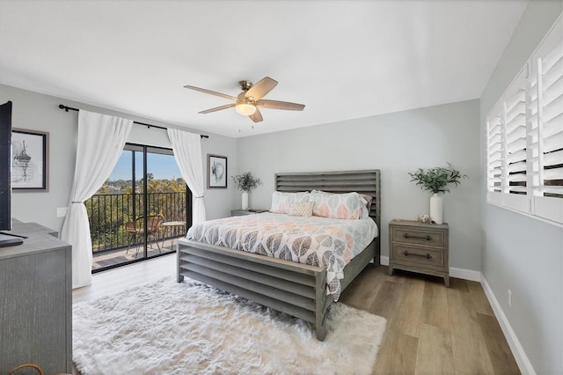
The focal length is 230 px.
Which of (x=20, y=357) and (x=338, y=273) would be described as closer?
(x=20, y=357)

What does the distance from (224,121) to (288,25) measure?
2807mm

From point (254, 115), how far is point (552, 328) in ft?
9.78

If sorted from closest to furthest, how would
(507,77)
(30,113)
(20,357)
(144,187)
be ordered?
(20,357)
(507,77)
(30,113)
(144,187)

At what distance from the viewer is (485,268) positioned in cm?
285

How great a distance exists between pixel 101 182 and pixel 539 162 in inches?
181

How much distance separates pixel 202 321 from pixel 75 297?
175 cm

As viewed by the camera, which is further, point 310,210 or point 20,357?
point 310,210

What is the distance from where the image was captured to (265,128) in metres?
4.84

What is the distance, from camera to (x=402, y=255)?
3.21 metres

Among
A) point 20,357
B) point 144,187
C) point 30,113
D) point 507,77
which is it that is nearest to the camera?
point 20,357

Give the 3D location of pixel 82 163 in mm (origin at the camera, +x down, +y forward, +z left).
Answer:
(-338, 3229, 2783)

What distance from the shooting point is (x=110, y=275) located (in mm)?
3396

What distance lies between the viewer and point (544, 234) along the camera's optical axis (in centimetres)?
131

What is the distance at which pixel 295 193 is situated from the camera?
177 inches

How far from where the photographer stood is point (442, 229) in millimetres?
2947

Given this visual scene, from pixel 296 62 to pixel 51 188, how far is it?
3.48 metres

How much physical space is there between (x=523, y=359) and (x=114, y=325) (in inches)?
127

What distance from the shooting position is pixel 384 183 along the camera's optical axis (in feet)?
12.5

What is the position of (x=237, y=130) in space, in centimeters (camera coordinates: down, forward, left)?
(-123, 502, 96)

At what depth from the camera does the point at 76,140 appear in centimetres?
324

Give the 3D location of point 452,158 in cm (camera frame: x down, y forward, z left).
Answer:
(-42, 330, -244)

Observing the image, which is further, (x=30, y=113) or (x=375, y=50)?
(x=30, y=113)
